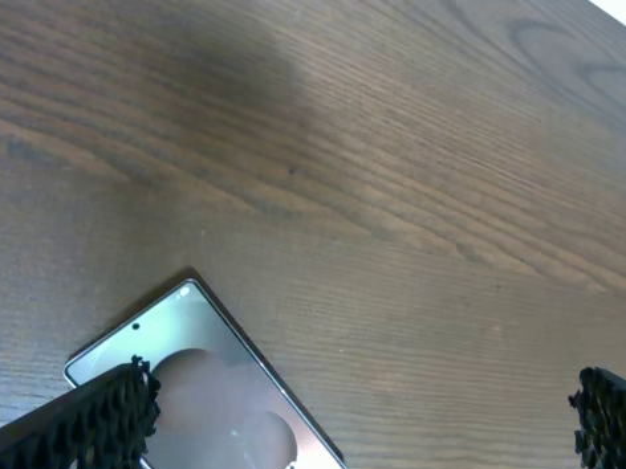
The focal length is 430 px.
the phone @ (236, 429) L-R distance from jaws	8.0 cm left.
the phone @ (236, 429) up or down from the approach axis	Down.
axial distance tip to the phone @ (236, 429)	10.4 cm.
